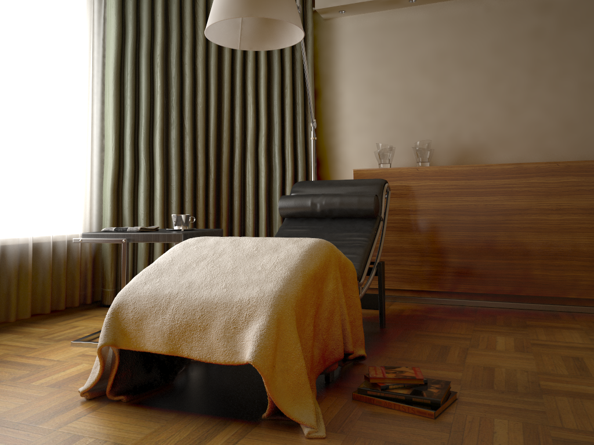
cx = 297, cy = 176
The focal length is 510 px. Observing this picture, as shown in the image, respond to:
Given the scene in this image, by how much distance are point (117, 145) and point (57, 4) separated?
0.92 meters

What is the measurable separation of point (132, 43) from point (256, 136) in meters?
1.08

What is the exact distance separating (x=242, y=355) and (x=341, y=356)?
50 cm

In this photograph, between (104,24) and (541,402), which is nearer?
(541,402)

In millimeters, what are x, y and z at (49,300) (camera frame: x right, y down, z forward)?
(-1416, 709, 2925)

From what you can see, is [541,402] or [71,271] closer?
[541,402]

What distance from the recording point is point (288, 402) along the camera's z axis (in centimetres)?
143

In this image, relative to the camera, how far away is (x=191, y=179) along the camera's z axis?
3514 mm

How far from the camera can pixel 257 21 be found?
2.52 meters

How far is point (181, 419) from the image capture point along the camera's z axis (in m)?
1.52

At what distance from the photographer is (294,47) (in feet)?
13.0

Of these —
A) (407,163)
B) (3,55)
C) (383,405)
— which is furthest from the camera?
(407,163)

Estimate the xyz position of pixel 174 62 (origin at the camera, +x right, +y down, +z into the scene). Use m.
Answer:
(-0.84, -0.78, 3.52)

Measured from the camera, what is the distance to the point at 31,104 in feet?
9.43

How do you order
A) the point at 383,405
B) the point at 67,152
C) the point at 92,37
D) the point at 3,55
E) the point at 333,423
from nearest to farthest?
the point at 333,423, the point at 383,405, the point at 3,55, the point at 67,152, the point at 92,37

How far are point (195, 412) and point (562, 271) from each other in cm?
241

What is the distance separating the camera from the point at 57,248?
9.98ft

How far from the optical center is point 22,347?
2.33 meters

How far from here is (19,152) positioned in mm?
2773

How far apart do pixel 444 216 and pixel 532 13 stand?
1.60m

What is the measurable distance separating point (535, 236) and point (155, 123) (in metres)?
2.53

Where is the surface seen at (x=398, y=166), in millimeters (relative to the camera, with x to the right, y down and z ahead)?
(769, -79, 3893)

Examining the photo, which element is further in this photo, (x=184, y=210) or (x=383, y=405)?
(x=184, y=210)
